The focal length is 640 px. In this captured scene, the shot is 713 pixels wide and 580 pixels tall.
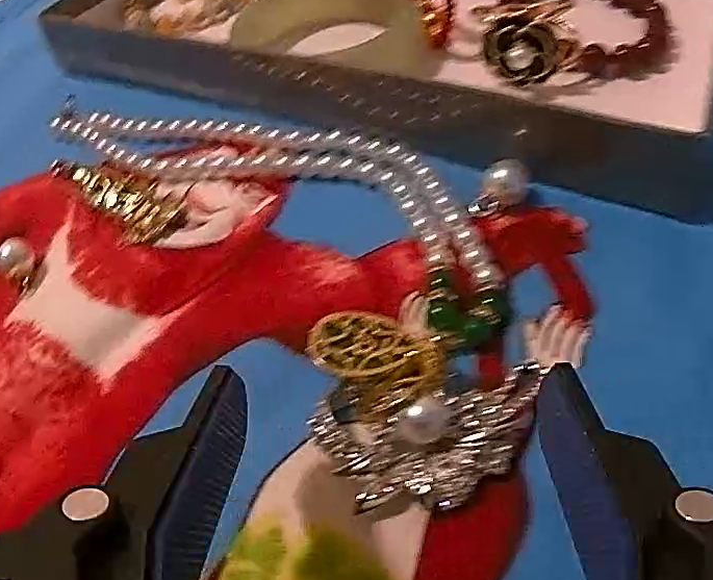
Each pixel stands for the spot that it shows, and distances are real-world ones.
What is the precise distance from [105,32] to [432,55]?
14.1cm

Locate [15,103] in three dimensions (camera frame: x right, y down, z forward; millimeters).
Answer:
(-170, -87, 275)

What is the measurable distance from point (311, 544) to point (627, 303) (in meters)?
0.101

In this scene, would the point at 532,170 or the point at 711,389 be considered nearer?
the point at 711,389

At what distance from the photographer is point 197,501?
8.6 centimetres

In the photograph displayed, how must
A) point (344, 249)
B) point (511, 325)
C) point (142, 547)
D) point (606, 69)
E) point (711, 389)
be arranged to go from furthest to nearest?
point (606, 69) > point (344, 249) > point (511, 325) > point (711, 389) > point (142, 547)

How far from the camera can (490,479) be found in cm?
13.7

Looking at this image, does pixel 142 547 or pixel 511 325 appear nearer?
pixel 142 547

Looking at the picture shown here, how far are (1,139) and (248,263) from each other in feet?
0.530

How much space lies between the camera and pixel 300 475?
0.145 meters

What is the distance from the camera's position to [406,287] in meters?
0.175

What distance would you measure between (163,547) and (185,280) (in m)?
0.122

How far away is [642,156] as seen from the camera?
165 millimetres

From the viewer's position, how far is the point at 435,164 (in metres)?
0.204

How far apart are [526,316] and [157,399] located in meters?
0.099

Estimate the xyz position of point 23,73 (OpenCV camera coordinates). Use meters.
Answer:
(-0.179, -0.110, 0.294)

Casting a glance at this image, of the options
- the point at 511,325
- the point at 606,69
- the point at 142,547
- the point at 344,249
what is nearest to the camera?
the point at 142,547

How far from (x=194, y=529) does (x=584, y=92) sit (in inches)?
7.90

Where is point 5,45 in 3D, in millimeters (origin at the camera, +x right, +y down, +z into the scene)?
(-213, -140, 322)

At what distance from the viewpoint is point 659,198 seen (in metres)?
0.174

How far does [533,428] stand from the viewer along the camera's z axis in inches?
5.70

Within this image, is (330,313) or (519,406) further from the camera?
(330,313)

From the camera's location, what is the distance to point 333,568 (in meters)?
0.129
